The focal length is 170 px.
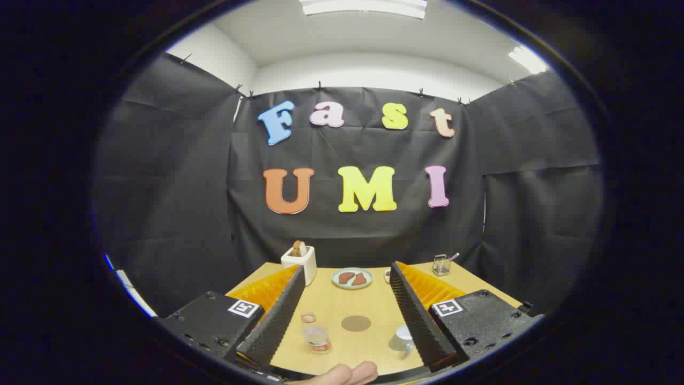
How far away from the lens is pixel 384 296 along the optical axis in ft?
1.91

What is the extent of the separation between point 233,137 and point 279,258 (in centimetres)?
98.6

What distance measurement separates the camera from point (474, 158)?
1032mm

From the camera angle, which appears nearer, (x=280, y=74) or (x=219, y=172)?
(x=219, y=172)

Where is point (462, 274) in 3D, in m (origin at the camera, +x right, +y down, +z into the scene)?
(0.581, 0.431, 0.661)

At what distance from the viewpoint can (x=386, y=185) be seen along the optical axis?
1021 mm

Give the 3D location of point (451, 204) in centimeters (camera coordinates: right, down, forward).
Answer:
(69.8, 4.1, 101.9)

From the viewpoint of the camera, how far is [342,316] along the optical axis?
462 millimetres

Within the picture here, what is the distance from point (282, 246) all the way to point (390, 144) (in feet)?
3.25

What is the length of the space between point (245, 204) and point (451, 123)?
161.2 cm

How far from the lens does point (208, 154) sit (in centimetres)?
77.4

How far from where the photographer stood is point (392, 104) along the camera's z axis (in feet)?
3.47

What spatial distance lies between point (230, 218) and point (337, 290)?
829 mm

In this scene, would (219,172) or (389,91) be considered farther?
(389,91)

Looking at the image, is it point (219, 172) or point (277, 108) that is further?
point (277, 108)

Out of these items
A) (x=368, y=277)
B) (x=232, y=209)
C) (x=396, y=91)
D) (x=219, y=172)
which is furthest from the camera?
(x=396, y=91)

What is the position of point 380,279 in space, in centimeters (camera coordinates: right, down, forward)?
(15.6, 43.4, 73.2)

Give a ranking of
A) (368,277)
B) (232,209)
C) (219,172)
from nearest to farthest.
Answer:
(368,277) < (219,172) < (232,209)

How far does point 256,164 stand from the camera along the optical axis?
1.00 m

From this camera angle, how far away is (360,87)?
1.05 meters

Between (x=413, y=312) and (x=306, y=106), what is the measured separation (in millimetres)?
1307

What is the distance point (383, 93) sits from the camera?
1.06 metres

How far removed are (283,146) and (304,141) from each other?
0.461ft
